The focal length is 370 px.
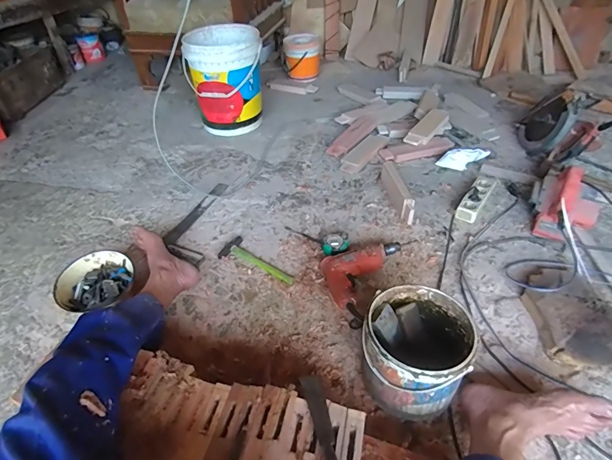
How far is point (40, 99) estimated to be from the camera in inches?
70.09

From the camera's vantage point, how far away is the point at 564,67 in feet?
6.182

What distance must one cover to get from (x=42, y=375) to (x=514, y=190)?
1294 mm

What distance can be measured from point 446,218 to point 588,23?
1550 millimetres

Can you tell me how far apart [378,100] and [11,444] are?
1.707m

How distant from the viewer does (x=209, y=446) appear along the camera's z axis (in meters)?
0.568

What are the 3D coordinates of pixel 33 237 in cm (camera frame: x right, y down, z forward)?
(-84.8, 2.2, 108.6)

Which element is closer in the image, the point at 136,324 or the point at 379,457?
the point at 379,457

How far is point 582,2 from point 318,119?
4.558ft

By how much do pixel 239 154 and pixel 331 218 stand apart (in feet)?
1.704

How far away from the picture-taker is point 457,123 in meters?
1.547

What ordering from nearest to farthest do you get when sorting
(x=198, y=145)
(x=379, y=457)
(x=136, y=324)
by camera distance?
(x=379, y=457) < (x=136, y=324) < (x=198, y=145)

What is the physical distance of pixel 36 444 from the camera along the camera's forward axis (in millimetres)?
466

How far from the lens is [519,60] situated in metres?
1.916

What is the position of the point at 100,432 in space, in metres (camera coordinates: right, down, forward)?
(-0.302, 0.296, 0.528)

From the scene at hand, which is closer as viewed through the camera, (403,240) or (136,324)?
(136,324)

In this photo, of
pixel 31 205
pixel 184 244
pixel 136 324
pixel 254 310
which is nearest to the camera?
pixel 136 324

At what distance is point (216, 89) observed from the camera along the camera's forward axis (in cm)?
140.9

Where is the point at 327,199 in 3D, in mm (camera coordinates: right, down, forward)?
(67, -101, 1212)

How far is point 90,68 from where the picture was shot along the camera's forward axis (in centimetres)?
218.7

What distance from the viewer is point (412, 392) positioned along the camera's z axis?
651 millimetres

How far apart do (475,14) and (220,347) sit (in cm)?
202.0

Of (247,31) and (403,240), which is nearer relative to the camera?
(403,240)
